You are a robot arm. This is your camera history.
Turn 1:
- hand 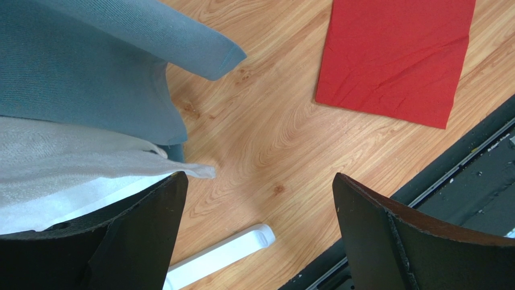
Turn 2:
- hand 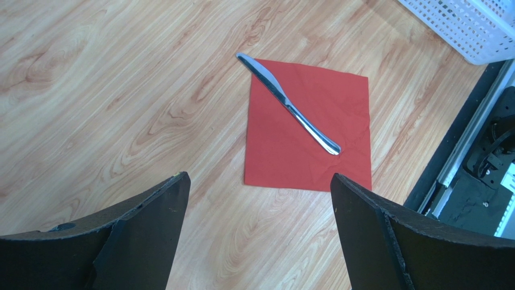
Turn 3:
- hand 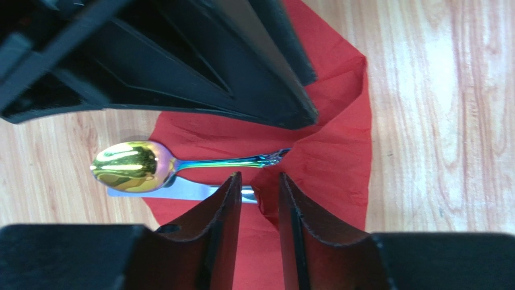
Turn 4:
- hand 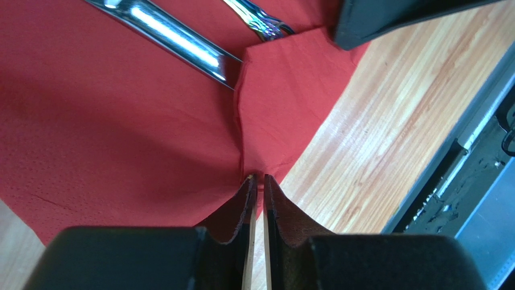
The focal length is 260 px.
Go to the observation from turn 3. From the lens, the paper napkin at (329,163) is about 6 inches away.
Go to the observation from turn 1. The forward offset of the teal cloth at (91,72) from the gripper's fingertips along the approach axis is 2 inches.
